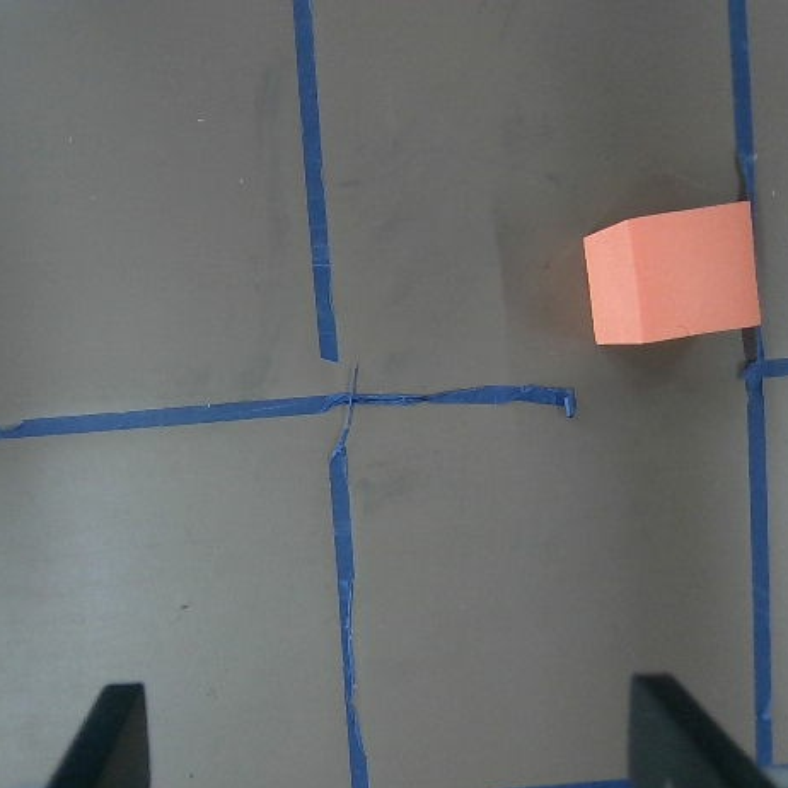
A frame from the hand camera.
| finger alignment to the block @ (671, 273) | Right by 6.0 in and up by 4.0 in |
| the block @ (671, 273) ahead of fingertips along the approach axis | 9.1 in |
